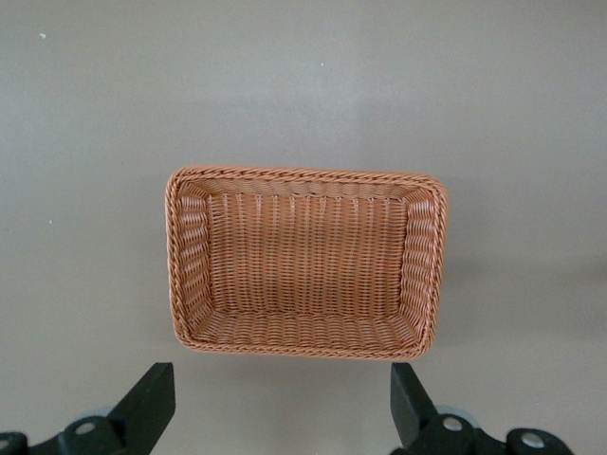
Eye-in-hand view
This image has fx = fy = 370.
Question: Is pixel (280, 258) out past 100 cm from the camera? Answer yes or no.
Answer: No

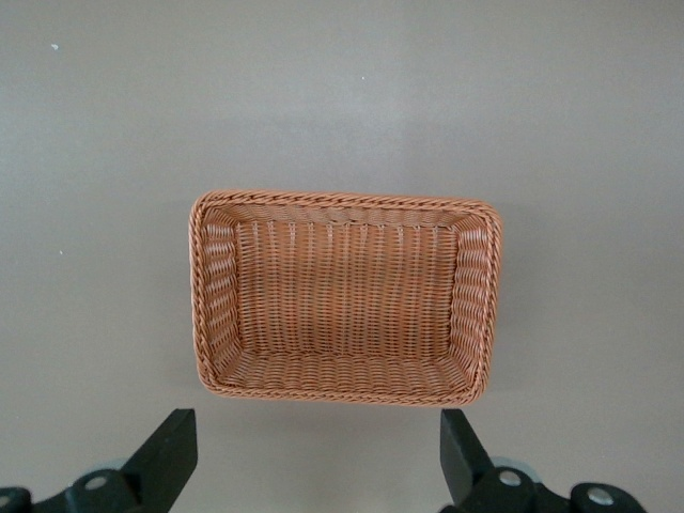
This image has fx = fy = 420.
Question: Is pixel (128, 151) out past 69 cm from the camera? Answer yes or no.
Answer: No

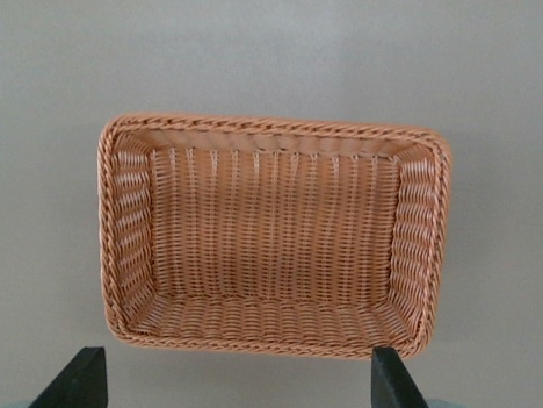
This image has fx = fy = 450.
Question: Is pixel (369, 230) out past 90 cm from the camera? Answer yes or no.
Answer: No

